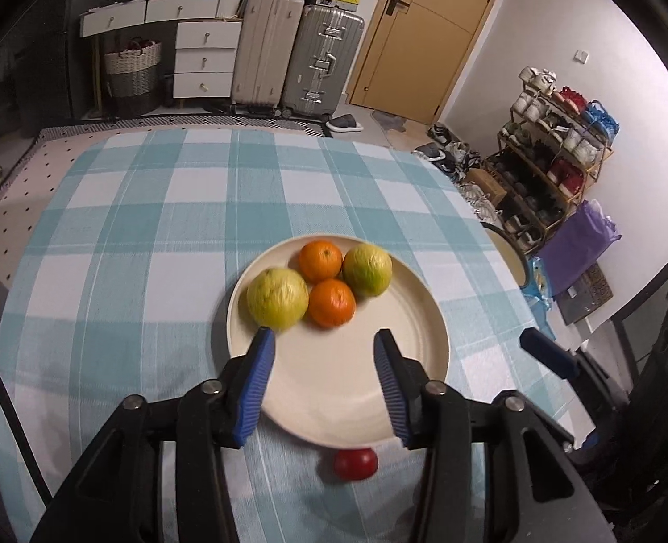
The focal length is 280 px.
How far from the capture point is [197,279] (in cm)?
25.9

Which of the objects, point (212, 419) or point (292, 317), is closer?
point (212, 419)

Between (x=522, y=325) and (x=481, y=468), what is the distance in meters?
0.25

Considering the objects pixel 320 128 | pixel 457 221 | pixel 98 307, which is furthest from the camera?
pixel 320 128

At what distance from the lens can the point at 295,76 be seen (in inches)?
54.27

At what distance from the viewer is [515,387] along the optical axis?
0.29 metres

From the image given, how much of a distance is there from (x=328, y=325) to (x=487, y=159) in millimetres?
2091

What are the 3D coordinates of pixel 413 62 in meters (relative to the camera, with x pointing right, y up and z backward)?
(0.731, 1.846, -1.845)

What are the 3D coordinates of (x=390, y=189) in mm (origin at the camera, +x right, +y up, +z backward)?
(100, 144, -465)

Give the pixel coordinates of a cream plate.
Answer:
[376,386]

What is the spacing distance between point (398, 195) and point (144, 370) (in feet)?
1.47

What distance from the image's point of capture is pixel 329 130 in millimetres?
1677

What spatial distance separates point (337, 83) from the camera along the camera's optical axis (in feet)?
4.80

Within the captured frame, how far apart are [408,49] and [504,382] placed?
2547 mm

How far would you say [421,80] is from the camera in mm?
2008

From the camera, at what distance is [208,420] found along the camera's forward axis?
6.0 centimetres

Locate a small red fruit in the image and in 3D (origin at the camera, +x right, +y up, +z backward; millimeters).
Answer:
(355, 464), at (18, -150, -175)

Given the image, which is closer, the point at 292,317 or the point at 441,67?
the point at 292,317

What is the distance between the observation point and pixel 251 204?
13.53 inches
